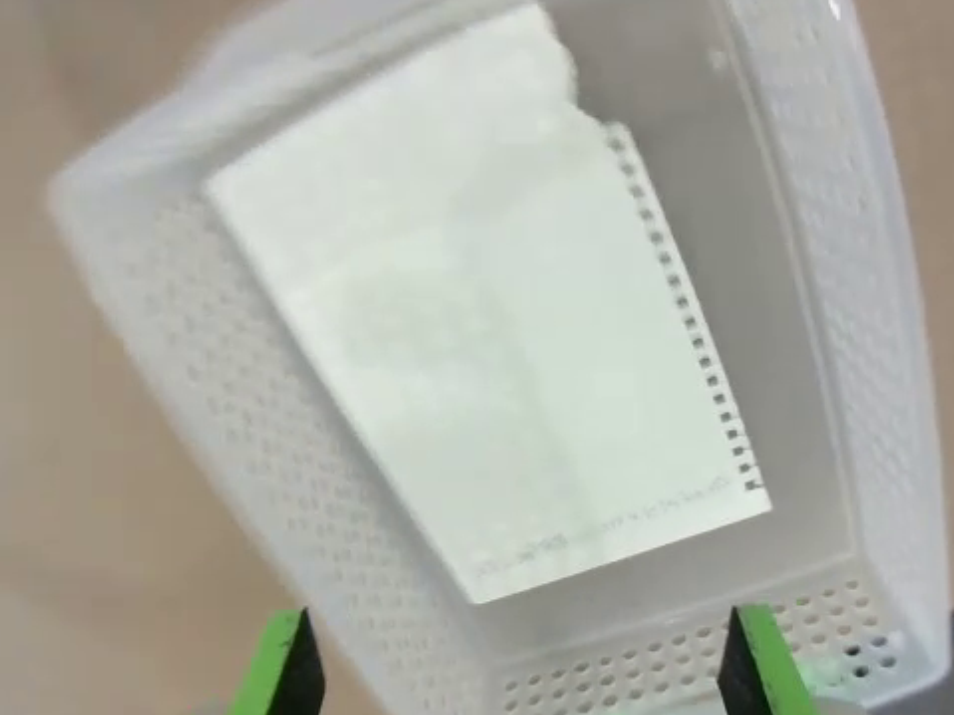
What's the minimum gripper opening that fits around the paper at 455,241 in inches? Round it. 5 inches
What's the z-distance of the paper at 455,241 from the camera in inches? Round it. 10 inches
